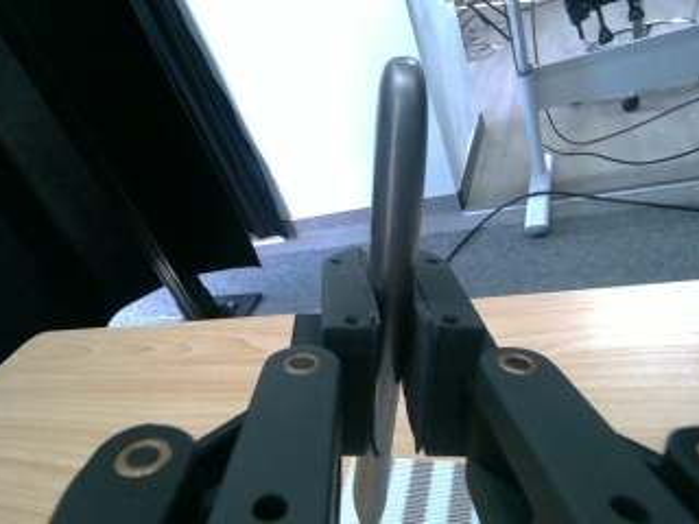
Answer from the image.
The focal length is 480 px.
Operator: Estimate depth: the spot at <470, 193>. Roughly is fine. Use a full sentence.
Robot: The camera sees the spot at <470, 193> at a depth of 6 feet.
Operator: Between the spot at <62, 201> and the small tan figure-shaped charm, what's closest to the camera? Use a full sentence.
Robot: I can't tell, because I don't see any small tan figure-shaped charm.
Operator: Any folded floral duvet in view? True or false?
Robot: false
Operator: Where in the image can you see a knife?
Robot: <396, 153>
